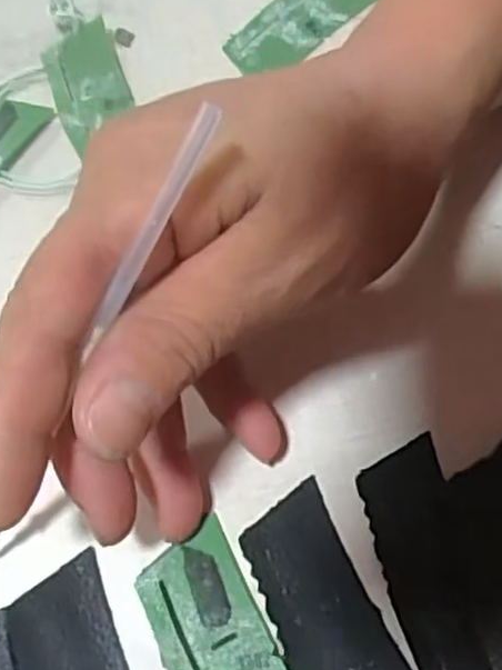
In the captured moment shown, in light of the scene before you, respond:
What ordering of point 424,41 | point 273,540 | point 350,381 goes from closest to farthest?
point 424,41, point 273,540, point 350,381

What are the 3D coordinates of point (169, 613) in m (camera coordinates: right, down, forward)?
(-0.021, 0.072, 0.197)

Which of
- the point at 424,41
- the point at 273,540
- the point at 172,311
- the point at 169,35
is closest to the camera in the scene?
the point at 172,311

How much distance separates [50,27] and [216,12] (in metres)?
0.062

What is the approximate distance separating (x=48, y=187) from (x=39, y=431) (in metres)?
0.121

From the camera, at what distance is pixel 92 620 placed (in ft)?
0.650

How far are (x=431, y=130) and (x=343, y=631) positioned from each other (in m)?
0.128

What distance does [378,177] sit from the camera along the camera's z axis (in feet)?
0.551

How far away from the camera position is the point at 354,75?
174mm

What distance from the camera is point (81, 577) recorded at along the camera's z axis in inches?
7.92

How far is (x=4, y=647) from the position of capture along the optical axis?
0.625 feet

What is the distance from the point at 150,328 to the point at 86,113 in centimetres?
13.7

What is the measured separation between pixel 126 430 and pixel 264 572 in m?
0.074

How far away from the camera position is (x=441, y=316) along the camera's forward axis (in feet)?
0.798

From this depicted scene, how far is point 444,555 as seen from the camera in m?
0.210

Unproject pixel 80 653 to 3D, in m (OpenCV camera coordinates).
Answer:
(-0.044, 0.082, 0.194)

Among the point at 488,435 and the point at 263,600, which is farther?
the point at 488,435

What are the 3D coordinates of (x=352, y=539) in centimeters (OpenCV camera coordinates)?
(2.8, 5.6, 21.0)

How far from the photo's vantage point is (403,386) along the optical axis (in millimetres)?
232

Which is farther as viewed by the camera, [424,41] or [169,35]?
[169,35]

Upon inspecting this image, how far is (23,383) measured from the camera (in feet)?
0.506

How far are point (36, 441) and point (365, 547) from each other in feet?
0.323
